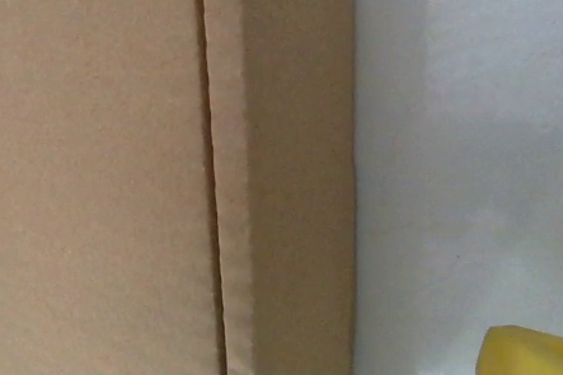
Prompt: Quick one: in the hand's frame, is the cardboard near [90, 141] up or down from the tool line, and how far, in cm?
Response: The gripper should go 2.4 cm up.

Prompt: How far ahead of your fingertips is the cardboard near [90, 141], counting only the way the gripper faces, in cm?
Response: 4.0 cm forward.

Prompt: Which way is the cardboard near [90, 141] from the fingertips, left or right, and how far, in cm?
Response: Should be 3.3 cm to the left.

